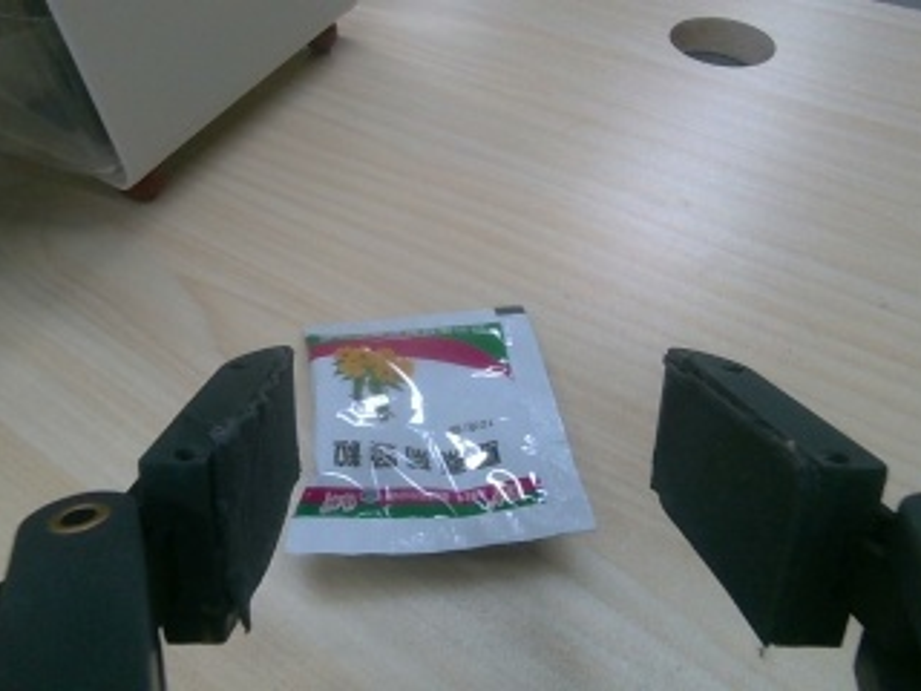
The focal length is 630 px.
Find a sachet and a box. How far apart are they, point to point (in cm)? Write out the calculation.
Sachet: at (430, 430), depth ≈ 16.3 cm
Box: at (156, 73), depth ≈ 20.5 cm
Offset in the image plane ≈ 14.3 cm
Depth offset = 20.5 - 16.3 = 4.2 cm
Straight-line distance = sqrt(offset in the image plane^2 + depth offset^2) = sqrt(14.3^2 + 4.2^2) = 14.9 cm
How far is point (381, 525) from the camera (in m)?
0.145
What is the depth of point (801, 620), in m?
0.072
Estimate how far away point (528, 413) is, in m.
0.168
